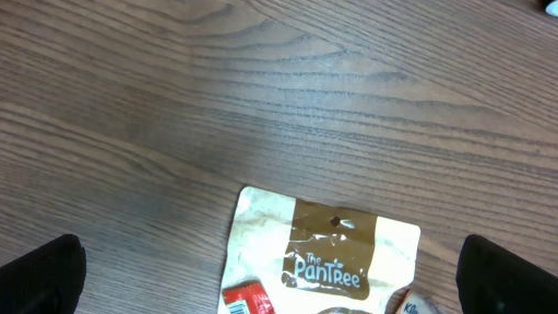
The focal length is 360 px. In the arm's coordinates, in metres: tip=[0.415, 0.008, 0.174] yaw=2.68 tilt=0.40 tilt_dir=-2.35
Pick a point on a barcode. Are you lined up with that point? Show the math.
Barcode: at (238, 310)
Going straight down, the gripper lands at: (234, 156)
Offset right in the image ≈ 0.002 m
Offset up in the image ≈ -0.114 m
Image right, in the arm's axes = (cos(yaw), sin(yaw)) = (cos(2.68), sin(2.68)) = (-0.895, 0.445)
Image up, in the arm's axes = (-sin(yaw), cos(yaw)) = (-0.445, -0.895)
Move = offset right · image right + offset up · image up = 0.002 · (-0.895, 0.445) + (-0.114) · (-0.445, -0.895) = (0.049, 0.103) m
Goal = tip + move = (0.415, 0.008) + (0.049, 0.103) = (0.464, 0.111) m
Distance to move = √(0.049² + 0.103²) = 0.114 m
Lined up (within 0.02 m)? 0.114 ≥ 0.02, so no
